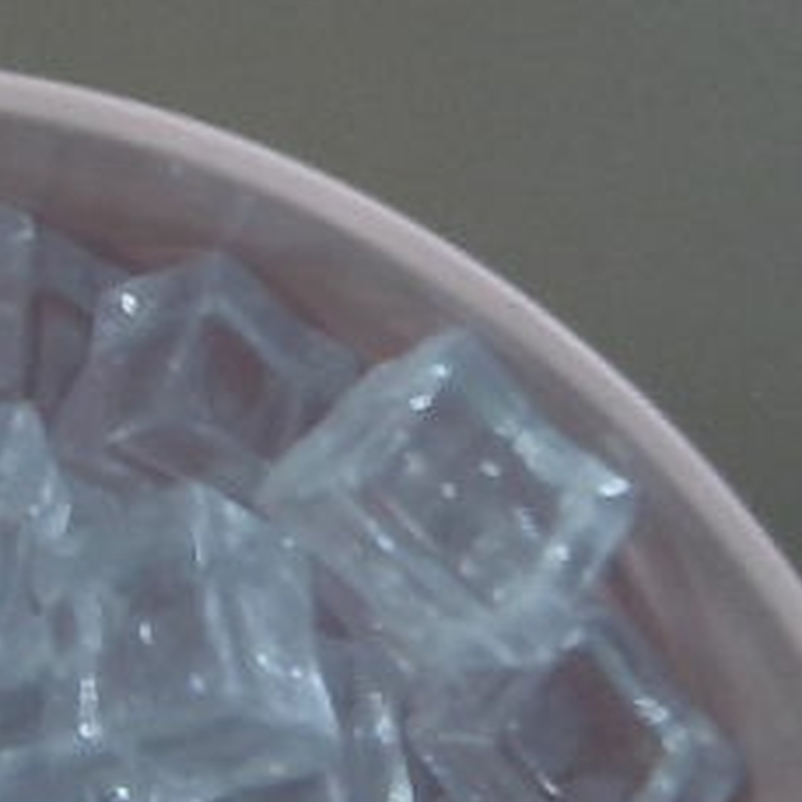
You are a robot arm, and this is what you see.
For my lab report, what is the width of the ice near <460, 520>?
Approximately 1.1 inches.
